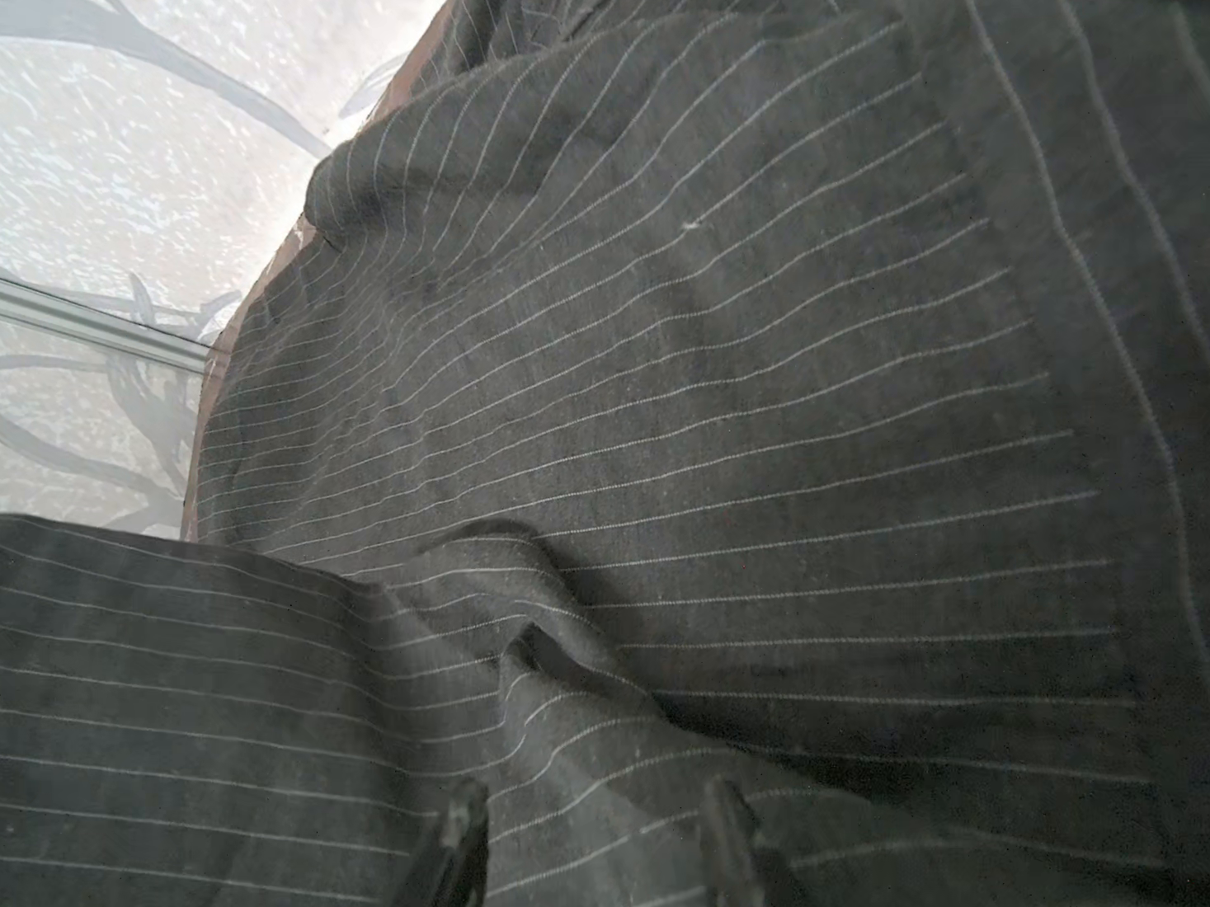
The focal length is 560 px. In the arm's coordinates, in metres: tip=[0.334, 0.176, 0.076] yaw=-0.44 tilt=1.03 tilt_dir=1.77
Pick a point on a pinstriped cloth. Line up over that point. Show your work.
Pinstriped cloth: at (802, 419)
Spot straight below the gripper: (671, 782)
Offset right in the image ~ 0.020 m
Offset up in the image ~ 0.079 m
Image right, in the arm's axes = (cos(yaw), sin(yaw)) = (cos(-0.44), sin(-0.44)) = (0.905, -0.426)
Image up, in the arm's axes = (-sin(yaw), cos(yaw)) = (0.426, 0.905)
Move = offset right * image right + offset up * image up = 0.020 * (0.905, -0.426) + 0.079 * (0.426, 0.905) = (0.052, 0.063) m
Target = tip + move = (0.334, 0.176) + (0.052, 0.063) = (0.386, 0.239) m
Length of the move = sqrt(0.052**2 + 0.063**2) = 0.082 m
Lined up already (within 0.02 m)? 0.082 >= 0.02, so no
